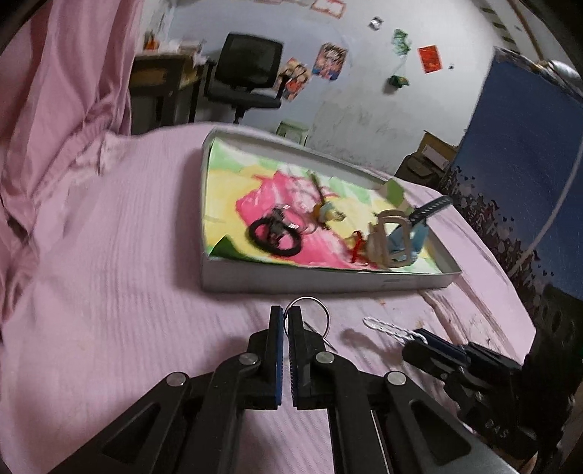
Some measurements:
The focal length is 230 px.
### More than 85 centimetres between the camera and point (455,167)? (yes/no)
Yes.

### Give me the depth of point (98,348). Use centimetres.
That's 8 centimetres.

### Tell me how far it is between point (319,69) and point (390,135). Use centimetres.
Roughly 110 centimetres in a straight line.

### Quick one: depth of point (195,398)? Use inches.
Depth: 2 inches.

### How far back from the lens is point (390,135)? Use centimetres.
Point (390,135) sits about 227 centimetres away.

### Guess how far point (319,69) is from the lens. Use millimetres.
Roughly 1664 millimetres.

